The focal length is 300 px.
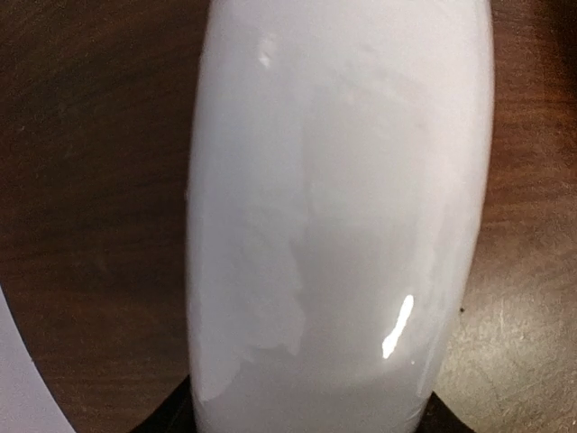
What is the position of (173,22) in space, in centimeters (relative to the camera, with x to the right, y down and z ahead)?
(-4.7, -7.8, 9.2)

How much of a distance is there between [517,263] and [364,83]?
0.383 feet

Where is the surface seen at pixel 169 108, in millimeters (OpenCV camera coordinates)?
(-46, -43, 99)

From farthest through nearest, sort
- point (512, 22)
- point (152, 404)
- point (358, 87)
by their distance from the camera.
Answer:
point (152, 404) → point (512, 22) → point (358, 87)

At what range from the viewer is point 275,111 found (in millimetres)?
48

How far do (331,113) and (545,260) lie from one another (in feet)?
0.443

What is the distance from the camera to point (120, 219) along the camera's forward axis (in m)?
0.107

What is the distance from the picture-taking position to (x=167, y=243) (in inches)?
4.26

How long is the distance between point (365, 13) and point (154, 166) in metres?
0.089

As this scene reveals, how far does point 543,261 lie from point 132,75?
0.196 metres

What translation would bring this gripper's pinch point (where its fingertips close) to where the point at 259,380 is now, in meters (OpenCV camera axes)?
(-0.008, -0.023, -0.040)

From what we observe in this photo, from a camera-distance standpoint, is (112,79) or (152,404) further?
(152,404)

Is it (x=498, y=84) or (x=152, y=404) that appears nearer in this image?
(x=498, y=84)

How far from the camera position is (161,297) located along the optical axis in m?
0.113

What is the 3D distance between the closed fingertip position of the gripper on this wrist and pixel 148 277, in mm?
71

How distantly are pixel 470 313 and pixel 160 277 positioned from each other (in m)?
0.131

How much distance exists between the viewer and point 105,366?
0.121 metres

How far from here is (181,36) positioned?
9.4cm

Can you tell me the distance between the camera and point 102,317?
0.379 ft

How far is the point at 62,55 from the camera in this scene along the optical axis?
3.64 inches

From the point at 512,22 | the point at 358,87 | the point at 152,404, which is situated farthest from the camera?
the point at 152,404

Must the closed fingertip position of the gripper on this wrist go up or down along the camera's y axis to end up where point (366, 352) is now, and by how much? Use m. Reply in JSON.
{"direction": "up", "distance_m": 0.029}

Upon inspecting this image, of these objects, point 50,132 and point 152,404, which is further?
point 152,404

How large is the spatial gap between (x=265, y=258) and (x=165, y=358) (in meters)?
0.102

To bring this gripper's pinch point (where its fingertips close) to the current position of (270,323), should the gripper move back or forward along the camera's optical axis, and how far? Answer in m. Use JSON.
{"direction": "back", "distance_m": 0.042}

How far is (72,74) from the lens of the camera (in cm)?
9.4

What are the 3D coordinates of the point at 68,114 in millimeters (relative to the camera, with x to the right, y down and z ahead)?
(-96, -47, 98)
